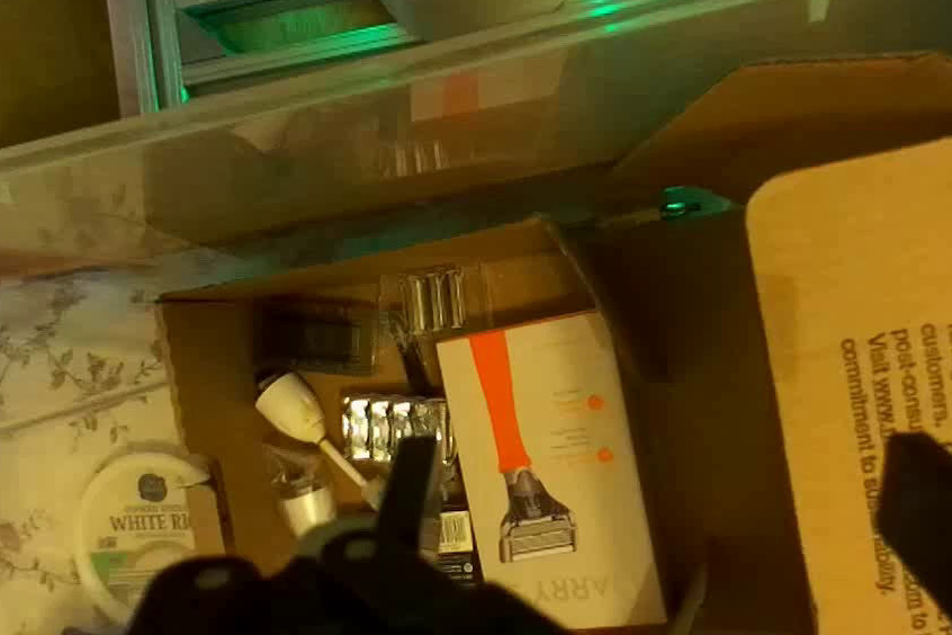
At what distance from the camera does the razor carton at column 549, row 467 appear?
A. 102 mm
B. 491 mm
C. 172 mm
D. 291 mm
B
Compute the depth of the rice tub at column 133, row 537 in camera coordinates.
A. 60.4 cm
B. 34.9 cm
A
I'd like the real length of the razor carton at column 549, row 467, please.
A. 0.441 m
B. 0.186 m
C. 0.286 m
B
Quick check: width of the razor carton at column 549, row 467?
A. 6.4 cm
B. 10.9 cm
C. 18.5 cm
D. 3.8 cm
B
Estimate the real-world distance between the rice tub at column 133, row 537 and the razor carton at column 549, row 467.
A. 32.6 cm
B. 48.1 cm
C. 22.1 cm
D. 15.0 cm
A
